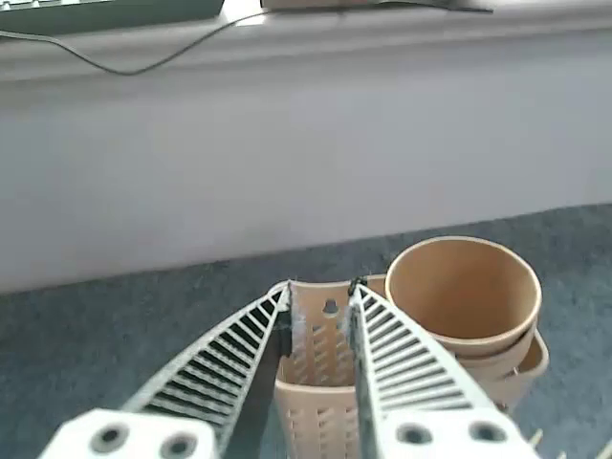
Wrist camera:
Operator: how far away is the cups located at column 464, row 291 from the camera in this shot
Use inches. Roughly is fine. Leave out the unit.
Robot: 10
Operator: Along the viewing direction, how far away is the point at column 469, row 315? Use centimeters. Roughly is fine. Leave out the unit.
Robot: 27
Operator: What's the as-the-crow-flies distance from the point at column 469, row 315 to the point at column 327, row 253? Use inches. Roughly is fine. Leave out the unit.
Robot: 10
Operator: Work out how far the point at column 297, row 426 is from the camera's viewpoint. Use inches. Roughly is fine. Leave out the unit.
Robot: 10
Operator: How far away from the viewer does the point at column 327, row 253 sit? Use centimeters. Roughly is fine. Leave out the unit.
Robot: 52
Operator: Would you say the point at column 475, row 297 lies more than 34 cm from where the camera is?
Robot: nope
